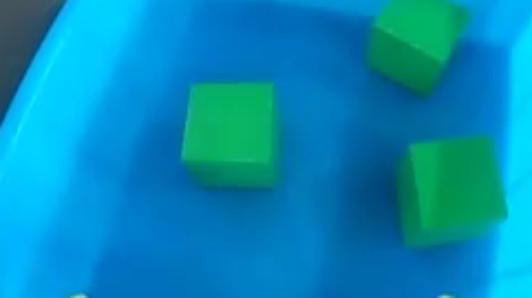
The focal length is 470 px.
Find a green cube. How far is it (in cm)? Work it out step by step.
Location: (232, 133)
Opposite edges: (184, 135), (277, 135)
Span in pixels = 277 - 184 = 93 px
True span ≈ 3.1 cm
Depth = focal length · true span / span in pixels = 470 · 3.1 / 93 = 15.7 cm
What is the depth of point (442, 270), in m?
0.160
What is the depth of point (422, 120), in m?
0.182
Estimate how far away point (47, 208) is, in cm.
14.4
